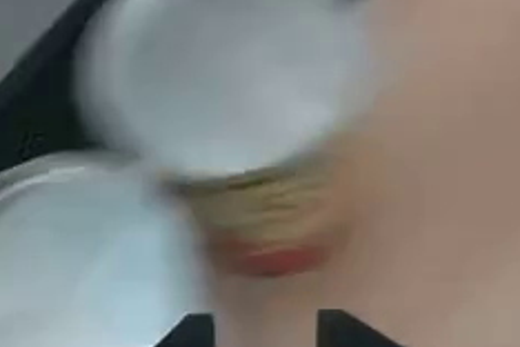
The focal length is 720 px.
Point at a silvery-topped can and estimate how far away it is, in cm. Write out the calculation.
Location: (227, 65)
Edges: (165, 179), (351, 2)
Apparent size = sqrt((351 - 165)**2 + (179 - 2)**2) = 257 px
True size ~ 6.4 cm
Depth = focal length * true size / apparent size = 720 * 6.4 / 257 = 17.9 cm
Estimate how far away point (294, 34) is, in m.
0.176
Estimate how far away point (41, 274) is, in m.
0.166
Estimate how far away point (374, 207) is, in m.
0.257
